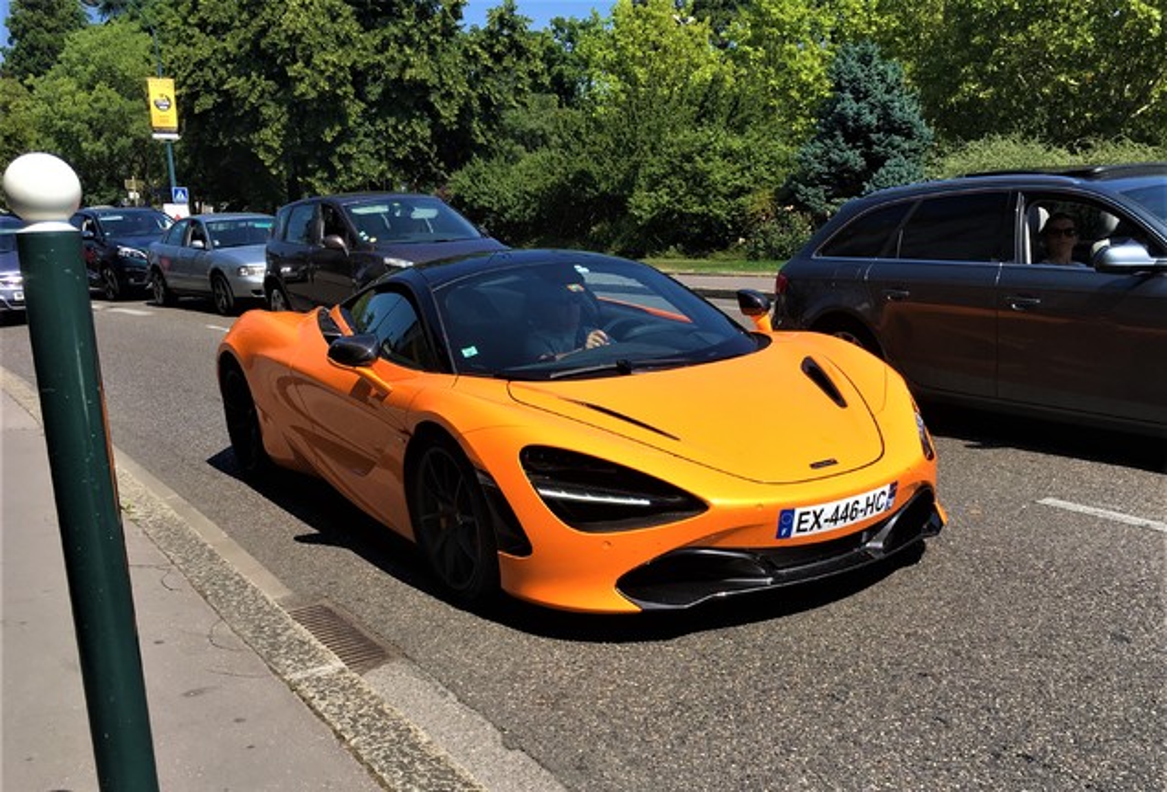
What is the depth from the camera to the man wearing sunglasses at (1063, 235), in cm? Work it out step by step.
Edge pixels: (1061, 212), (1061, 265)
True size across the view ~ 30.6 cm
Size in the image = 265 - 212 = 53 px
Focal length ~ 1100 px
Depth = focal length * true size / size in the image = 1100 * 30.6 / 53 = 635.1 cm
